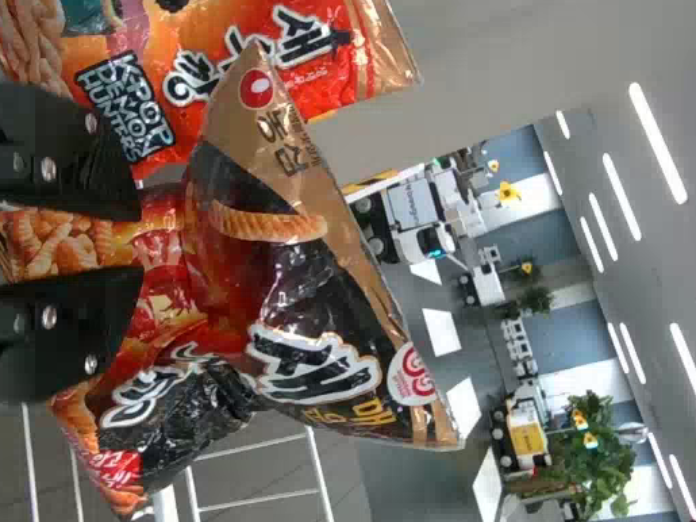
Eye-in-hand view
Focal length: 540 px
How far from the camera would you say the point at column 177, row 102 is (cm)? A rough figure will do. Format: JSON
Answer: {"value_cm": 27}
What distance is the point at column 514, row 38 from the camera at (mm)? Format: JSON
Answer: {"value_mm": 1366}
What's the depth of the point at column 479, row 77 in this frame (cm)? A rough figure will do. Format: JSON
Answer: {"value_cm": 150}
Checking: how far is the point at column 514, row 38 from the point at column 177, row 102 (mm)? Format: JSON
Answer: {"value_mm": 1309}
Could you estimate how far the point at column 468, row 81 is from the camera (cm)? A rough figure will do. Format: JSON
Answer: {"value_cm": 152}
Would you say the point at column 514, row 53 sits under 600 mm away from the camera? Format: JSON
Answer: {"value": false}
